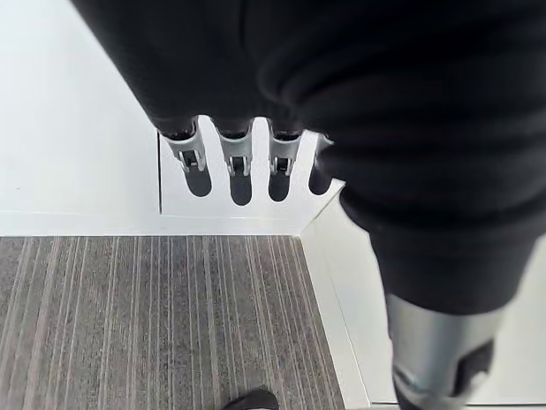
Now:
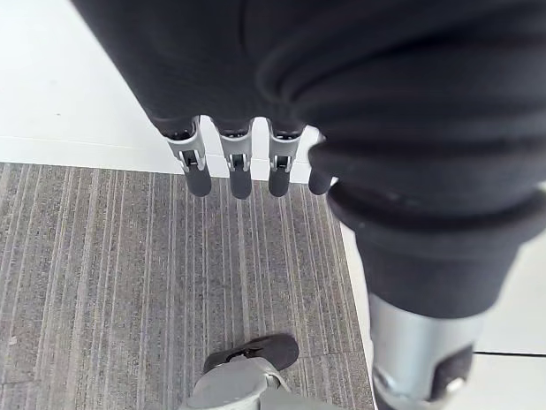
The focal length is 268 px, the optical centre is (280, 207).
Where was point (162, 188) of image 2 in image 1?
[125, 251]
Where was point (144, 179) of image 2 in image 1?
[107, 243]
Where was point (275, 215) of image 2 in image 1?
[243, 268]
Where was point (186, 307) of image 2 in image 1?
[150, 380]
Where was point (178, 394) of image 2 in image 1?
out of view
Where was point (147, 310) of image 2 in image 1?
[106, 388]
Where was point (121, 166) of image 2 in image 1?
[84, 232]
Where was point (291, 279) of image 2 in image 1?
[263, 336]
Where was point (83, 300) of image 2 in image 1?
[34, 383]
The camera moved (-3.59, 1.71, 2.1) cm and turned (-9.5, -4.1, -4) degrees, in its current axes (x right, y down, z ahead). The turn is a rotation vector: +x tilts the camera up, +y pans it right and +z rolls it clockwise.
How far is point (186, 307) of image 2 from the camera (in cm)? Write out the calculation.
Match in image 1: (150, 380)
Lens distortion: small
With the camera's turn undone = (150, 380) rotated by (9.5, 4.1, 4) degrees = (173, 311)
Shift in x = 173 − 186 = -13 px
Pixels from centre = 173 − 280 = -107 px
Depth = (focal length × move right − pixels from centre × move ahead) ÷ shift = (268 × (-3.59) − (-107) × 2.1) ÷ (-13) = (-962.12 − (-224.7)) ÷ (-13) = -737.42 ÷ (-13) = 56.7 cm
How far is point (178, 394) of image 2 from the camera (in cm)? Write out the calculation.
Match in image 1: out of view, so can't triangulate
Depth ≈ 50.4 cm
